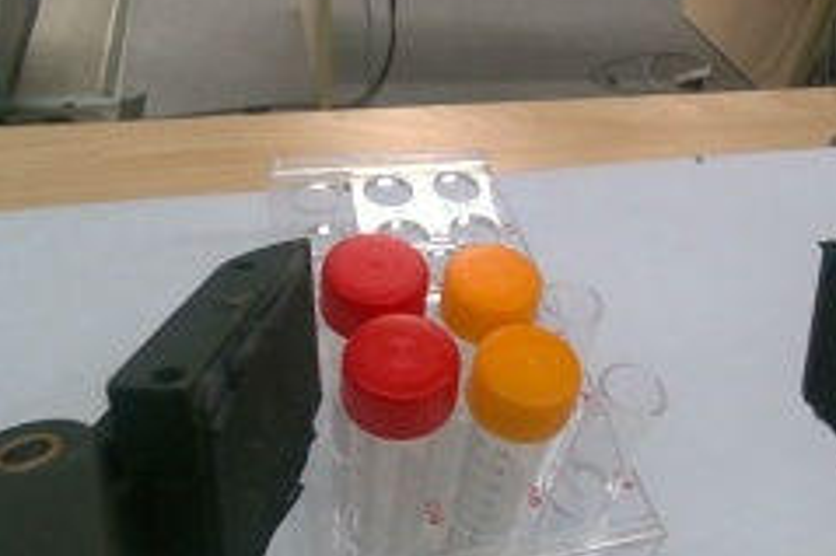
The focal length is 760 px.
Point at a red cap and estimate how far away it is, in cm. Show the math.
Pixel: (400, 358)
Opposite edges: (394, 439), (405, 317)
Size in pixels = sqrt((405 - 394)^2 + (439 - 317)^2) = 122 px
True size: about 2.1 cm
Distance from the camera = focal length * true size / size in pixels = 760 * 2.1 / 122 = 13.1 cm
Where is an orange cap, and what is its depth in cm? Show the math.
Pixel: (526, 372)
Opposite edges: (509, 437), (540, 330)
Size in pixels = sqrt((540 - 509)^2 + (437 - 330)^2) = 111 px
True size: about 2.1 cm
Distance from the camera = focal length * true size / size in pixels = 760 * 2.1 / 111 = 14.4 cm
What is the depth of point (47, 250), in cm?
31.5
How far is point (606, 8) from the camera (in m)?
2.280
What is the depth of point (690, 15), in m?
2.296
